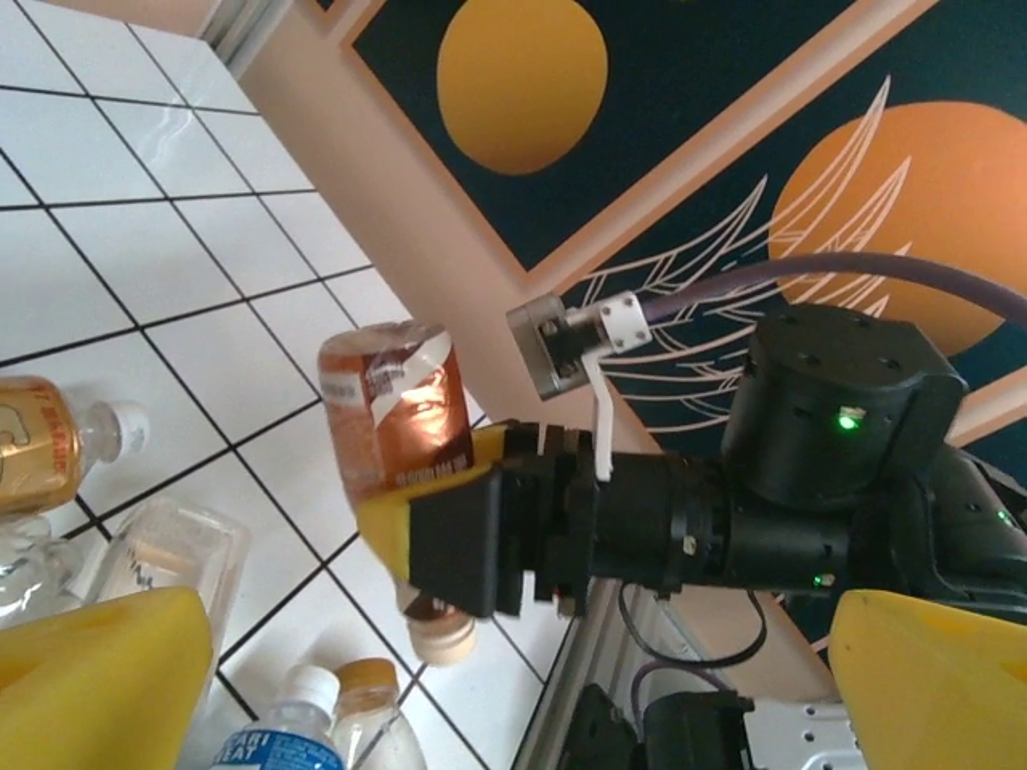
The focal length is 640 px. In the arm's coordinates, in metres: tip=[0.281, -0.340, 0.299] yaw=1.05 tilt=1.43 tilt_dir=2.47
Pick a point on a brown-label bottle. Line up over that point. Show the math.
Brown-label bottle: pixel (40, 469)
Where the gripper would land: below the image
Offset right in the image ≈ -0.064 m
Offset up in the image ≈ 0.141 m
Image right, in the arm's axes = (cos(yaw), sin(yaw)) = (cos(1.05), sin(1.05)) = (0.498, 0.867)
Image up, in the arm's axes = (-sin(yaw), cos(yaw)) = (-0.867, 0.498)
Move = offset right · image right + offset up · image up = -0.064 · (0.498, 0.867) + 0.141 · (-0.867, 0.498) = (-0.154, 0.015) m
New position = tip + move = (0.281, -0.340) + (-0.154, 0.015) = (0.127, -0.325) m
Distance to move = √((-0.154)² + 0.015²) = 0.155 m
Lined up before the move (within 0.02 m)? 0.155 ≥ 0.02, so no
